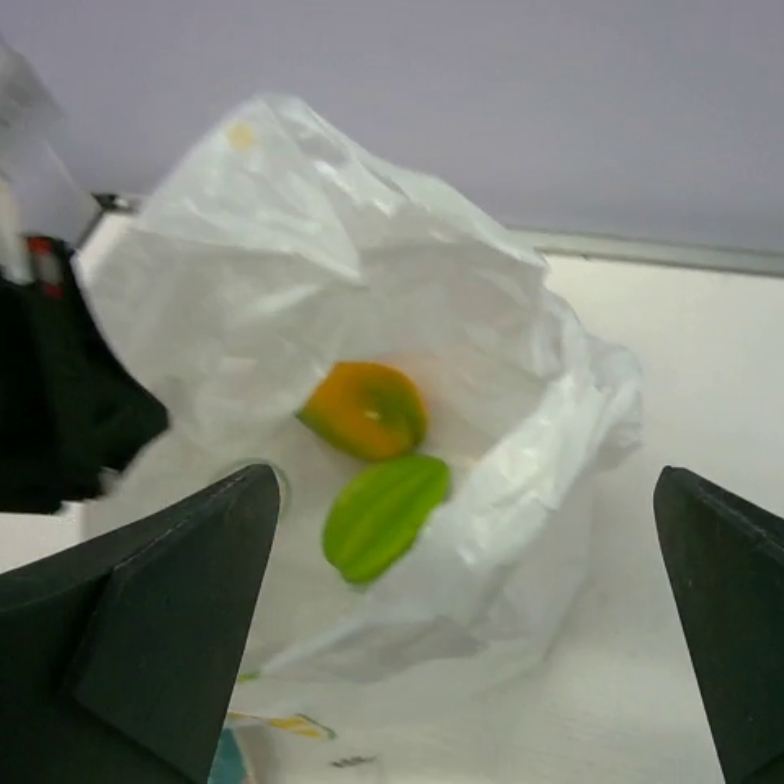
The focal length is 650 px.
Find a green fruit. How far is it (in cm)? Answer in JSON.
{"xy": [376, 518], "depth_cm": 40.4}
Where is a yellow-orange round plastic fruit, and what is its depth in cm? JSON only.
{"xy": [368, 412], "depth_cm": 42.5}
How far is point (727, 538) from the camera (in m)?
0.105
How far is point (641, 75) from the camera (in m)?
0.452
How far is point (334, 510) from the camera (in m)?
0.407
